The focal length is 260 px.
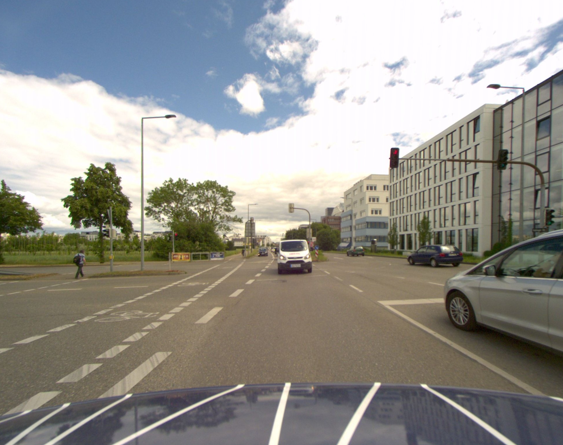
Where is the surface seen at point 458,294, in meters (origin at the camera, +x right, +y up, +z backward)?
(3.07, -1.25, -4.40)

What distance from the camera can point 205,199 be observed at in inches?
1649

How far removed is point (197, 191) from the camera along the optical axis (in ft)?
143

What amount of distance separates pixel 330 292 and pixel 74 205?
27873 mm

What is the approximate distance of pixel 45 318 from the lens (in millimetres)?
7158

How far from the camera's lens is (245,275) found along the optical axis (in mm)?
15701

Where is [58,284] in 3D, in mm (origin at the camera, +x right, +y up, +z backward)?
(-12536, -3519, -14973)

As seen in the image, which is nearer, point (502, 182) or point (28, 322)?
point (28, 322)

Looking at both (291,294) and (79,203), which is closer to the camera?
(291,294)

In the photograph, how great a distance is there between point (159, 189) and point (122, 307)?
35382mm

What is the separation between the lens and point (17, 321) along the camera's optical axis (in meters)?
7.03

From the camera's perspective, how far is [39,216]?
97.9 ft

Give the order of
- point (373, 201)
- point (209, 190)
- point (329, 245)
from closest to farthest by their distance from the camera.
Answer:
point (209, 190) → point (329, 245) → point (373, 201)

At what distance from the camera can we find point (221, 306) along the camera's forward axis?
7.55m

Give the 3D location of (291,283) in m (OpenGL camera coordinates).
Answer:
(0.44, -2.75, -11.74)

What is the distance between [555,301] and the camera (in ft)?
9.03

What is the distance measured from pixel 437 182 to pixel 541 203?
3072cm

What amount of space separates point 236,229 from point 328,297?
40333 mm

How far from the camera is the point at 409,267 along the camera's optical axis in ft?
55.6

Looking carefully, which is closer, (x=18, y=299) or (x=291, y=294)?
(x=291, y=294)

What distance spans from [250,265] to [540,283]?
2160cm

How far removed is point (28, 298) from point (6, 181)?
27580 mm

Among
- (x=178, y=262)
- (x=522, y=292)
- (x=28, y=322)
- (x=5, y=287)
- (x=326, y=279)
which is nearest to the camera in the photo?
(x=522, y=292)
